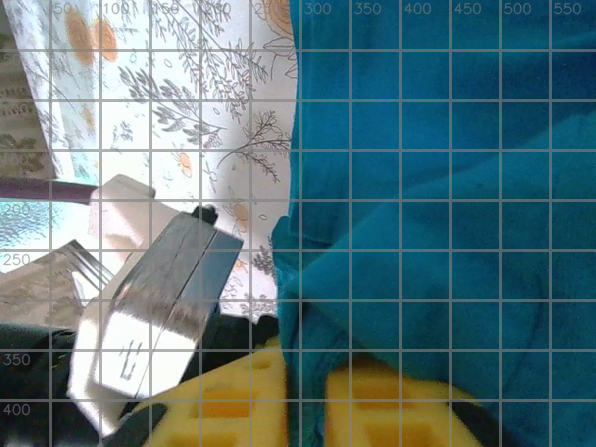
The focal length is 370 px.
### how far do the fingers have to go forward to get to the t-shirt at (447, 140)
Approximately 5.2 cm.

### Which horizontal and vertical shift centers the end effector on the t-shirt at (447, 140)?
It needs 4.8 cm right and 4.6 cm up.

